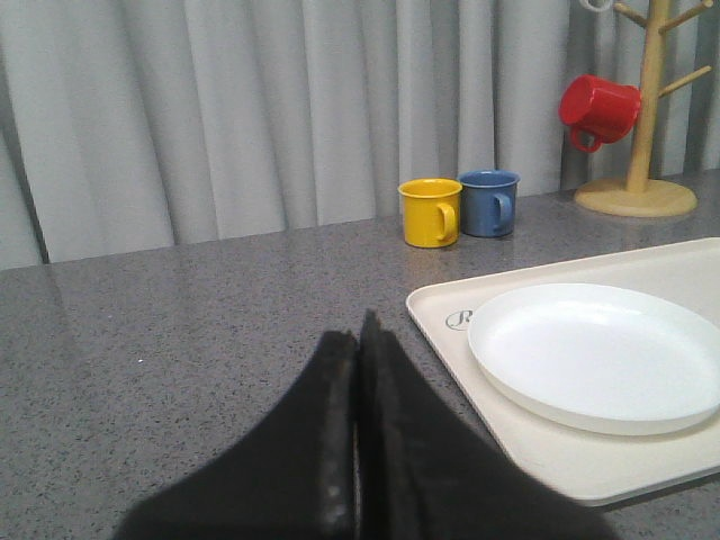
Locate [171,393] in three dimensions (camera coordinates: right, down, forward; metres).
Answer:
(-0.146, 0.114, 0.428)

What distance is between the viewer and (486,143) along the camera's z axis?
0.782m

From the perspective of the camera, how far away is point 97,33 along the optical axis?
2.060 ft

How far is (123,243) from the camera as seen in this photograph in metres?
0.717

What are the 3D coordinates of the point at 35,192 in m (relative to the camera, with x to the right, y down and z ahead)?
(-0.393, -0.063, 0.672)

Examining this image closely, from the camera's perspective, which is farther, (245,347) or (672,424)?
(245,347)

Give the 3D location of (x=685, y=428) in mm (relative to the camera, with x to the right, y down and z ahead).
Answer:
(203, 114, 348)

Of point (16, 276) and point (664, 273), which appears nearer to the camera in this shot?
point (664, 273)

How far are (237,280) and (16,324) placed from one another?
0.723 feet

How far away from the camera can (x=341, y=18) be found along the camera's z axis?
2.235 ft

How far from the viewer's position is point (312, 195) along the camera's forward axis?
0.764 m

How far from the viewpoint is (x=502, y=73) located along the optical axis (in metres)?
0.768

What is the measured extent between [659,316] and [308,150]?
18.31 inches

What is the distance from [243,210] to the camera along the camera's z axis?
0.738 metres

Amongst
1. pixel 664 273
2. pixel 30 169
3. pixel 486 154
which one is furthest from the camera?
pixel 486 154

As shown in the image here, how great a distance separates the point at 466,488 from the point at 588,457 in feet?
1.026

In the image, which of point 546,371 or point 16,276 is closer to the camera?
point 546,371

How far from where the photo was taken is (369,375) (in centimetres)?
10.4

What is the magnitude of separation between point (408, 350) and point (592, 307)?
0.546 feet

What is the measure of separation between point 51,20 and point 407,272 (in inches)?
18.99

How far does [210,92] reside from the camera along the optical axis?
67.5 centimetres

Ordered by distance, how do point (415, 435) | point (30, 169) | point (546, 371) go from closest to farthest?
point (415, 435)
point (546, 371)
point (30, 169)
